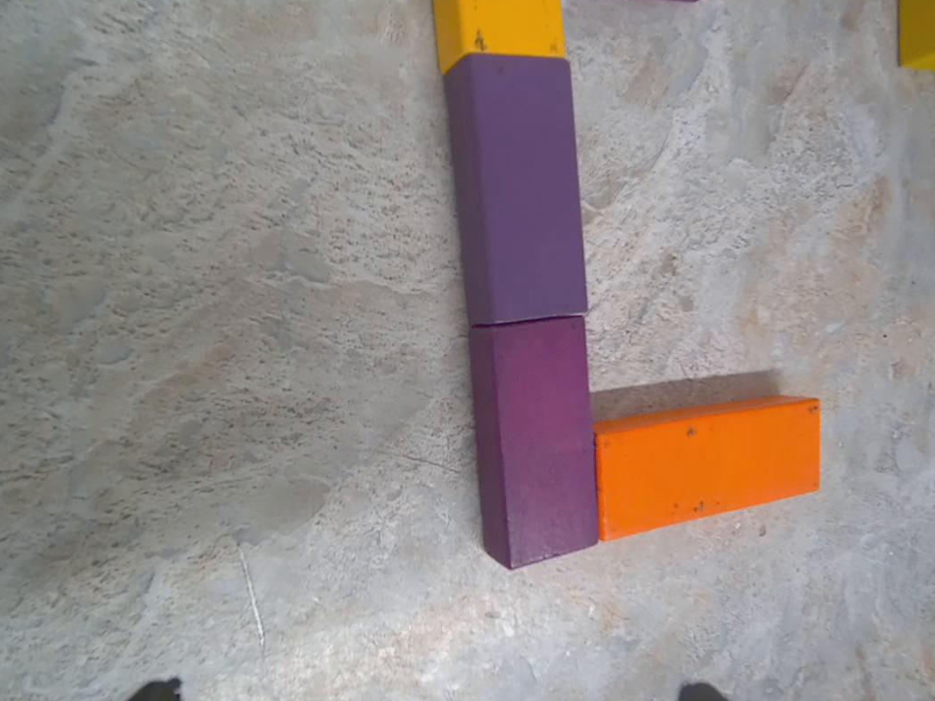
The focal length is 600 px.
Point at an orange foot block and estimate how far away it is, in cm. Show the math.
Pixel: (714, 459)
Edges: (699, 407), (717, 513)
Apparent size = √((717 - 699)² + (513 - 407)²) = 108 px
Real size ≈ 3.0 cm
Depth = focal length × real size / apparent size = 600 × 3.0 / 108 = 16.7 cm
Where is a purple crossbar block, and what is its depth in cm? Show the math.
Pixel: (506, 96)
Edges: (456, 191), (578, 180)
Apparent size = √((578 - 456)² + (191 - 180)²) = 122 px
Real size ≈ 3.1 cm
Depth = focal length × real size / apparent size = 600 × 3.1 / 122 = 15.2 cm
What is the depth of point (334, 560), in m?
0.15
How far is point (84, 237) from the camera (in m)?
0.12
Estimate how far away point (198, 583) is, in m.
0.13
